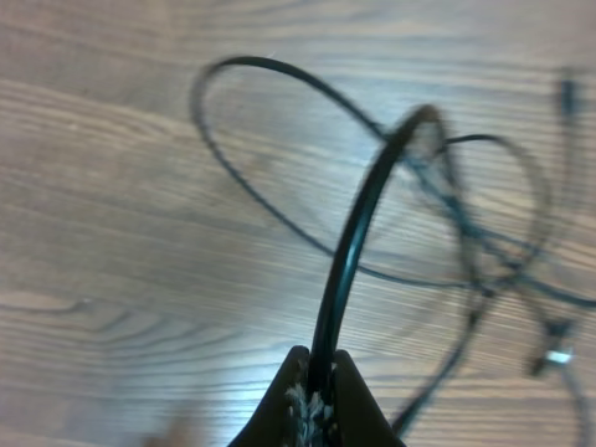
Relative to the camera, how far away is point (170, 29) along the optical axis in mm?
315

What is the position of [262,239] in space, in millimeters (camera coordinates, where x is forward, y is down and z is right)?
(338, 13, -29)

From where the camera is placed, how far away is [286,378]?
0.247 ft

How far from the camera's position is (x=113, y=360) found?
0.345 m

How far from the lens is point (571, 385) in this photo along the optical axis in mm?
368

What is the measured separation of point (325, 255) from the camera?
0.342 metres

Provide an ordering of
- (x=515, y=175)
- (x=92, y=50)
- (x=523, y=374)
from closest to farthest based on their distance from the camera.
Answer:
(x=92, y=50) < (x=515, y=175) < (x=523, y=374)

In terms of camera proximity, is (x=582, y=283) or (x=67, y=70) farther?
(x=582, y=283)

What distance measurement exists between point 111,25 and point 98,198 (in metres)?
0.132

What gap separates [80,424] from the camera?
0.351 m

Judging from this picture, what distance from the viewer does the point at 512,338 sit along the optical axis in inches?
14.14

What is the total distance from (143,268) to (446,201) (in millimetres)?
260

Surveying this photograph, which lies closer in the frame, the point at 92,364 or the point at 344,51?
the point at 344,51

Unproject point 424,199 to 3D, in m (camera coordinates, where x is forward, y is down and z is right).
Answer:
(0.339, -0.021, 0.108)

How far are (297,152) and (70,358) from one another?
0.253 meters

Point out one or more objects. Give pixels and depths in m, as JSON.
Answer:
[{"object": "silver-tipped plug", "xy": [556, 358], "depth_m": 0.364}]

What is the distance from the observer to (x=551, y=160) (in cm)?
34.0

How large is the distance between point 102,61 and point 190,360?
249 mm
